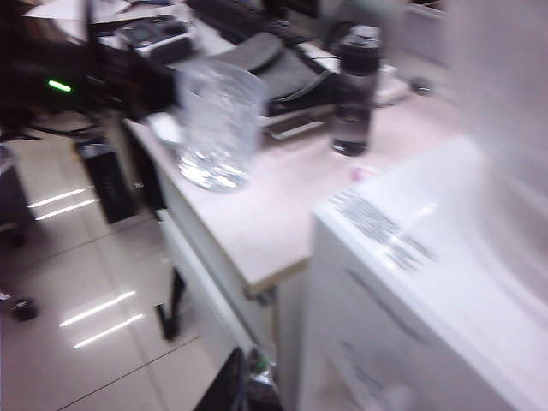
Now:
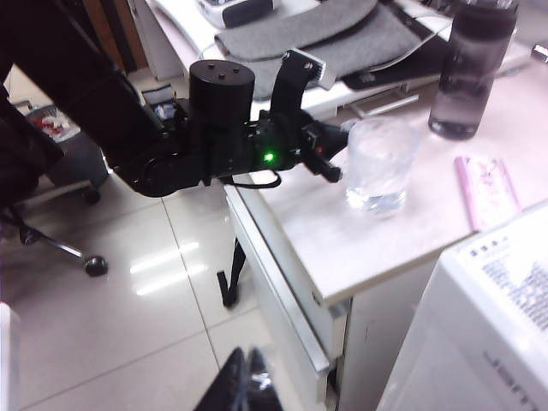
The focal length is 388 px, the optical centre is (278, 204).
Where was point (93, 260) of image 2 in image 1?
[21, 304]
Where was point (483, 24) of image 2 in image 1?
[359, 62]
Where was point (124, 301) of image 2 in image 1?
[56, 345]
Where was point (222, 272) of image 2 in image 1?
[159, 306]
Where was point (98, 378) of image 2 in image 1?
out of view
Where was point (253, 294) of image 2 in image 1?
[194, 325]
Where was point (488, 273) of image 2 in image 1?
[343, 214]
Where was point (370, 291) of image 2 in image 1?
[289, 278]
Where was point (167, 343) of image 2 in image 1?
[105, 383]
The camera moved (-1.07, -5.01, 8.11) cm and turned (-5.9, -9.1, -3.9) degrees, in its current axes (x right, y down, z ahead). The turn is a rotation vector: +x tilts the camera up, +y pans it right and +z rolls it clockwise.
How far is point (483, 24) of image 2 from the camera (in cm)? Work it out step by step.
In image 1: (359, 62)
Lens distortion: small
Corrected for the turn = (359, 62) rotated by (5.9, 9.1, 3.9) degrees = (444, 15)
Shift in x = 444 - 483 = -39 px
Pixels from centre = 444 - 278 = 166 px
Depth = (focal length * move right - pixels from centre * move ahead) / shift = (388 * (-1.07) - 166 * 8.11) / (-39) = (-415.16 - 1346.26) / (-39) = -1761.42 / (-39) = 45.2 cm
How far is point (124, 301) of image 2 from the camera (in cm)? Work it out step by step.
In image 1: (56, 345)
Lens distortion: small
Corrected for the turn = (56, 345) rotated by (5.9, 9.1, 3.9) degrees = (130, 281)
Shift in y = 281 - 301 = -20 px
Pixels from centre = 281 - 204 = 77 px
Depth = (focal length * move down - pixels from centre * move ahead) / shift = (388 * (-5.01) - 77 * 8.11) / (-20) = (-1943.88 - 624.47) / (-20) = -2568.35 / (-20) = 128.4 cm
